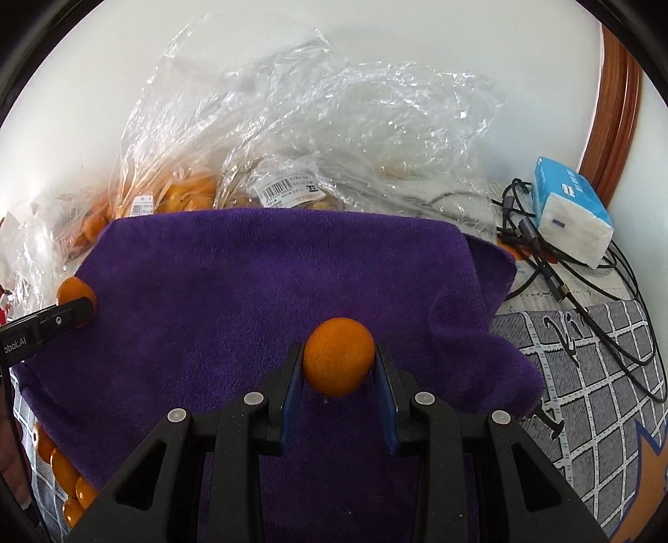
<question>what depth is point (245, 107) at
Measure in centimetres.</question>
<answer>In camera coordinates, point (245, 107) has a depth of 20.8 cm.</answer>
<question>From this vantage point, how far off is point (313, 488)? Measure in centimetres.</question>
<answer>The camera sees point (313, 488) at a depth of 9.3 cm.</answer>
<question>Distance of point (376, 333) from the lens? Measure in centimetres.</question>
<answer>The estimated depth of point (376, 333) from the camera is 14.5 cm.</answer>
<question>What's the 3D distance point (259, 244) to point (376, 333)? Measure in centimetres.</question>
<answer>Measured in 3D, the distance from point (259, 244) to point (376, 333) is 10.5 cm.</answer>
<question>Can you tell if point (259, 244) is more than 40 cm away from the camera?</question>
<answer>No.</answer>
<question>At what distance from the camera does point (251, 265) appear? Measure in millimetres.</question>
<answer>The range from the camera to point (251, 265) is 181 mm.</answer>
